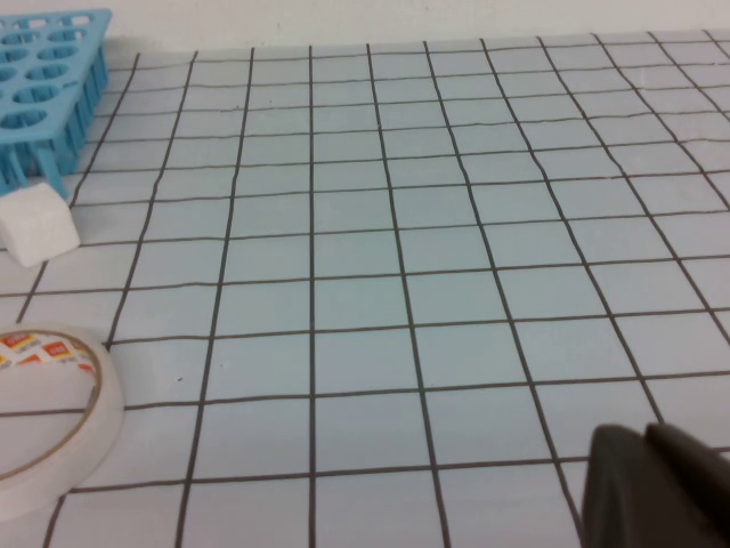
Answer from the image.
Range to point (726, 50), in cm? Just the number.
53.0
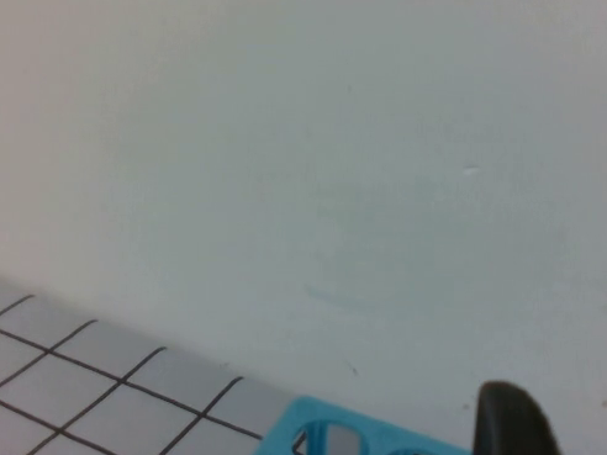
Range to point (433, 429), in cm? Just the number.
31.9
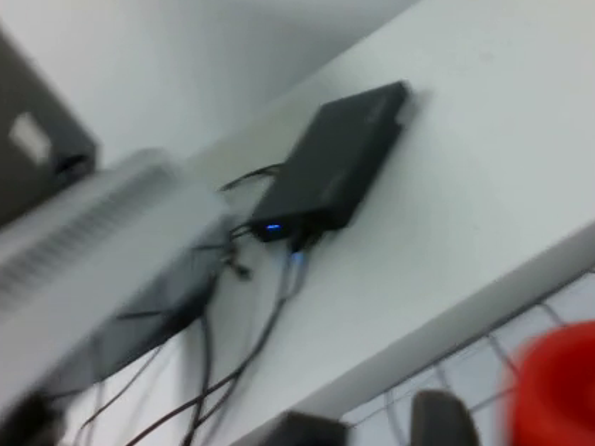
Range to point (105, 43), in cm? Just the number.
119.5
